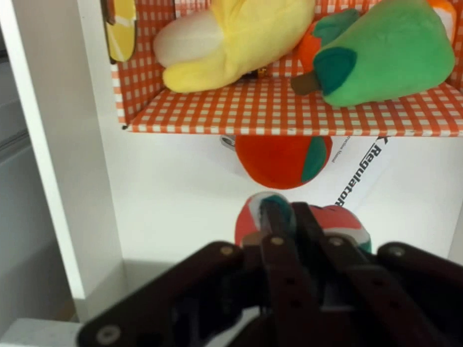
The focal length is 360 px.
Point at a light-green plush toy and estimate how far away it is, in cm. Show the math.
Pixel: (388, 60)
Edge pixels: (357, 20), (382, 100)
Span in pixels = √((382 - 357)² + (100 - 20)²) = 84 px
True span ≈ 5.4 cm
Distance from the camera = focal length × true span / span in pixels = 360 × 5.4 / 84 = 23.1 cm
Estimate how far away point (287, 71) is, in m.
0.32
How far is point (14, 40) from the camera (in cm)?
26.7
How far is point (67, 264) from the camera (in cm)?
35.4
